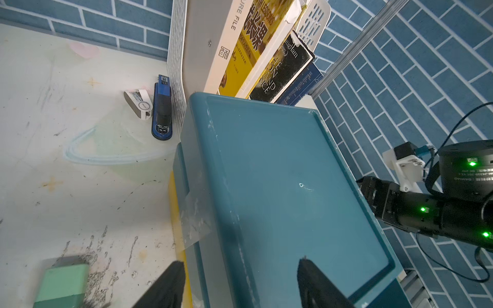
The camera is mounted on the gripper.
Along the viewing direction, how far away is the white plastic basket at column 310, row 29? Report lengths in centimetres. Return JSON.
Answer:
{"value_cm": 44.7}
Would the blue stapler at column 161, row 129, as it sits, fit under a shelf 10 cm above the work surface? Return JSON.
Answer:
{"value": true}
